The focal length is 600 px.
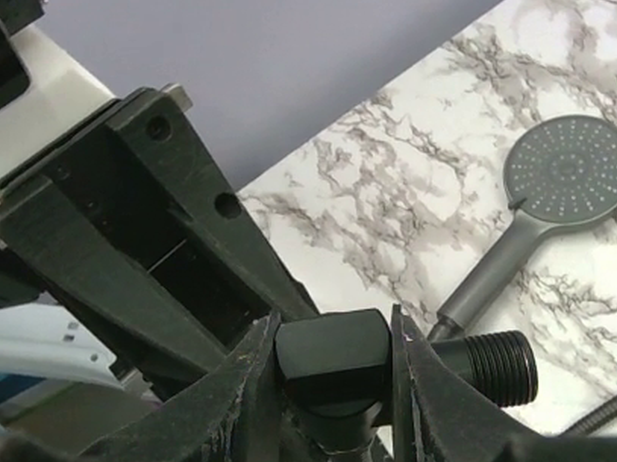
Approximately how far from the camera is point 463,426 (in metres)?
0.078

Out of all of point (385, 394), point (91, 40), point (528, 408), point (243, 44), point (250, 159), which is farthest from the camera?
point (250, 159)

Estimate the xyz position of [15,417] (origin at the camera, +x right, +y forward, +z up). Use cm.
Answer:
(-31.3, 65.6, -20.1)

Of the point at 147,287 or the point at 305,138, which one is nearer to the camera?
the point at 147,287

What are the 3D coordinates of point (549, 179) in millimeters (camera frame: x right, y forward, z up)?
(223, 535, 48)

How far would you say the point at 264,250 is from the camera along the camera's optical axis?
20.0 cm

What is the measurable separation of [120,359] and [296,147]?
569 millimetres

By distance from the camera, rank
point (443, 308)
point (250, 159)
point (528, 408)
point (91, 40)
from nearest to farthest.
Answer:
point (528, 408)
point (443, 308)
point (91, 40)
point (250, 159)

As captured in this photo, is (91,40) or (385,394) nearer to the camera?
(385,394)

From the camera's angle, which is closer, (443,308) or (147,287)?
(147,287)

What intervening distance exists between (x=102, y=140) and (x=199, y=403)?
131 mm

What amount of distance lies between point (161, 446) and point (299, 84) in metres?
0.678

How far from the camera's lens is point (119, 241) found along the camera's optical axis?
8.34 inches

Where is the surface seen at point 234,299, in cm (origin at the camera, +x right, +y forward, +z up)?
(-2.9, 23.8, -2.7)

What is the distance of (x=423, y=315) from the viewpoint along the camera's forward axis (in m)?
0.544

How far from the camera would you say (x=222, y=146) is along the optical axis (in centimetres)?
72.5

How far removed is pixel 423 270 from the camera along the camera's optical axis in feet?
1.874

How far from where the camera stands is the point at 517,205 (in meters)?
0.541

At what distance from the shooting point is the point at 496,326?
51.0 cm

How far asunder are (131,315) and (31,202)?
0.144ft

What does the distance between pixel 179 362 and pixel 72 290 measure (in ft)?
0.127

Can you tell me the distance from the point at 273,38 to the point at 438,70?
7.90 inches

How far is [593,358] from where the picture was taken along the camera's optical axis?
18.19 inches
